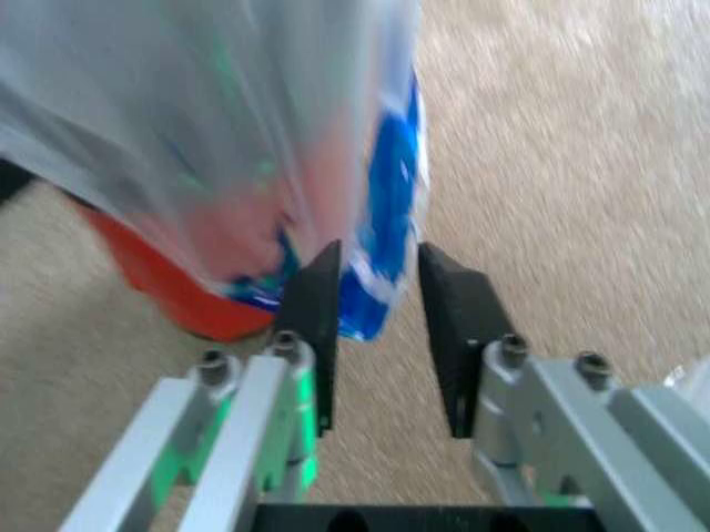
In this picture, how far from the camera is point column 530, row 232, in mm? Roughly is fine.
394
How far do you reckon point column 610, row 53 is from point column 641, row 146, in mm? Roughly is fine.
123
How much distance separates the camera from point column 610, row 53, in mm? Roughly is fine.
482
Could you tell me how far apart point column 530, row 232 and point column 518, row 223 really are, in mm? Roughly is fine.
14
